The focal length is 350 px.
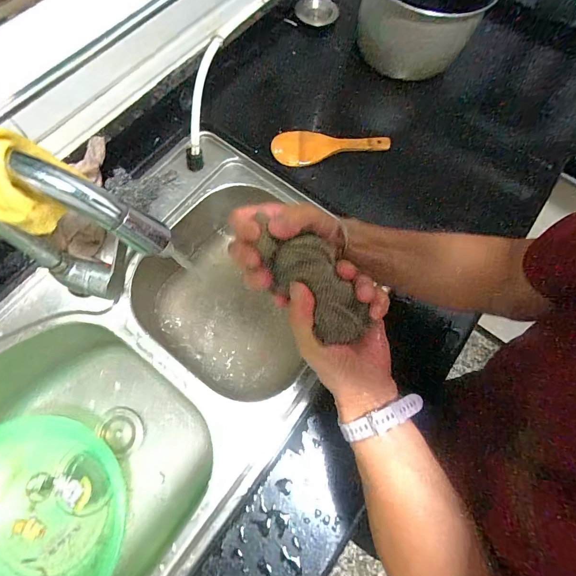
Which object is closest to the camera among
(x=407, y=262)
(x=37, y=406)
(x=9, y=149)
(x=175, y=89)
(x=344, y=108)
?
(x=9, y=149)

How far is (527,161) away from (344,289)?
85.8 cm

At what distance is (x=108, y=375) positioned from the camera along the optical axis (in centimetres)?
64.8

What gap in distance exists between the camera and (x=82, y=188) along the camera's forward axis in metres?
0.229

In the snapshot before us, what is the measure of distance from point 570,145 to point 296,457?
3.143ft

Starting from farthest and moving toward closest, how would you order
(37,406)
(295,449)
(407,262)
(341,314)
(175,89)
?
(37,406)
(175,89)
(295,449)
(407,262)
(341,314)

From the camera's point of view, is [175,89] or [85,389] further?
[85,389]

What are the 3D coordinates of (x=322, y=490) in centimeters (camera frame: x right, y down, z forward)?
(4.1, 24.3, 43.5)

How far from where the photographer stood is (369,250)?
0.388 m

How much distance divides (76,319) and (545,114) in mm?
1061

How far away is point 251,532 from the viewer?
1.357ft

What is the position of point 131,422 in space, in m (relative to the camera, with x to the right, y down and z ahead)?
(-0.282, 0.241, 0.624)

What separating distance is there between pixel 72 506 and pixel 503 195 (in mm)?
1189

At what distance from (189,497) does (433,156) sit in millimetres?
961

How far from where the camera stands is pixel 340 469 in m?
0.445

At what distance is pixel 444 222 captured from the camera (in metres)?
1.074

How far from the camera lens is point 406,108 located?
789 millimetres

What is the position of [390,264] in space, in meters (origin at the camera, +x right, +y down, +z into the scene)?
(0.113, -0.026, 0.392)

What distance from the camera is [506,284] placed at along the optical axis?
1.256 feet

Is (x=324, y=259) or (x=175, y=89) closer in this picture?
(x=324, y=259)

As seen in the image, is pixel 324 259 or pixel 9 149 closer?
pixel 9 149

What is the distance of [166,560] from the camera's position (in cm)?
42.6

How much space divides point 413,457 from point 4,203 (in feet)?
1.186
